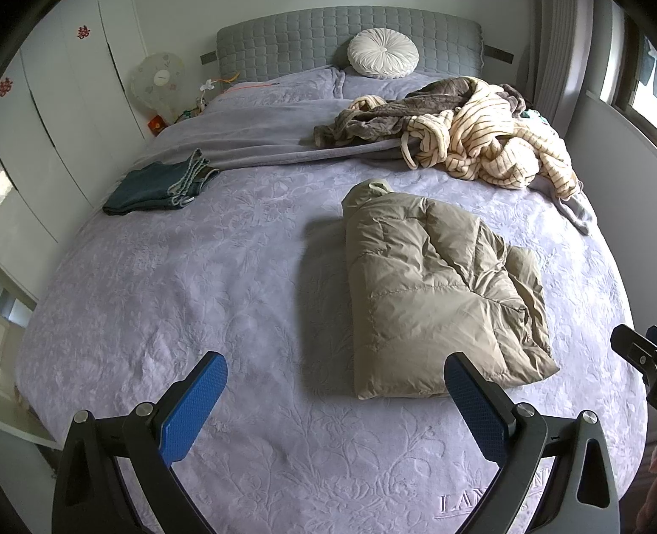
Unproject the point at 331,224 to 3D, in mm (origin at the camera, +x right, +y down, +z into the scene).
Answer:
(5, -88, 534)

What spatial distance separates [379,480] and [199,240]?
565 millimetres

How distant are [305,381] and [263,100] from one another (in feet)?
4.047

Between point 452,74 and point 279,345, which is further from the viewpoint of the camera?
point 452,74

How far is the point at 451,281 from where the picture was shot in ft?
1.031

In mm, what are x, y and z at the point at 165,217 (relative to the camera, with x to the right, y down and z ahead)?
(-442, -139, 607)

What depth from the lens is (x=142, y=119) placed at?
1441 millimetres

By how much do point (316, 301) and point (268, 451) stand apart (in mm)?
255

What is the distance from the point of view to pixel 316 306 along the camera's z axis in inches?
17.11

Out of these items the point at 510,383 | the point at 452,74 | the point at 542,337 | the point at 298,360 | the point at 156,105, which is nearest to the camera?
the point at 510,383

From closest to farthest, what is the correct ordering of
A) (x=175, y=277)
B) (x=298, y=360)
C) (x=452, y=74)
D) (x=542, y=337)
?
(x=542, y=337) → (x=298, y=360) → (x=175, y=277) → (x=452, y=74)

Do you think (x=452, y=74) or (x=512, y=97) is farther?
(x=452, y=74)

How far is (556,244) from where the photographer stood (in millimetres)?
444

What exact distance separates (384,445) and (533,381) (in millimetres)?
211

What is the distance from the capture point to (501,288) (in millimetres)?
297

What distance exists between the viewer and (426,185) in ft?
1.998

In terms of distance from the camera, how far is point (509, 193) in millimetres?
563

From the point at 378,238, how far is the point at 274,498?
0.406m

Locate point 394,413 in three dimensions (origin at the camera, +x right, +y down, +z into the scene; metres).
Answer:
(0.091, 0.202, 0.314)

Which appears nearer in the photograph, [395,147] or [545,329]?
[545,329]

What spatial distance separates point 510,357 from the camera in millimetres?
240

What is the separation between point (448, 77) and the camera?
1074 millimetres

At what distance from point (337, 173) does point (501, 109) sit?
0.518 meters
